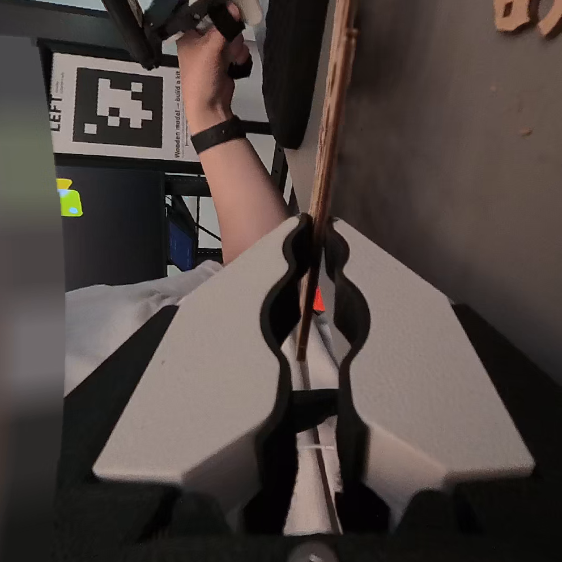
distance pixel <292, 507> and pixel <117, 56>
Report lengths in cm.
around 89.8 cm
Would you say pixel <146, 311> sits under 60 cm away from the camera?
yes
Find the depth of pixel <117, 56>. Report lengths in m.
around 0.877 m
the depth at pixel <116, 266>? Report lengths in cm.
around 198.7 cm
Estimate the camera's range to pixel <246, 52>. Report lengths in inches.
around 20.3 in
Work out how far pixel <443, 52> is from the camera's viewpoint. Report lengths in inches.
around 5.5 in
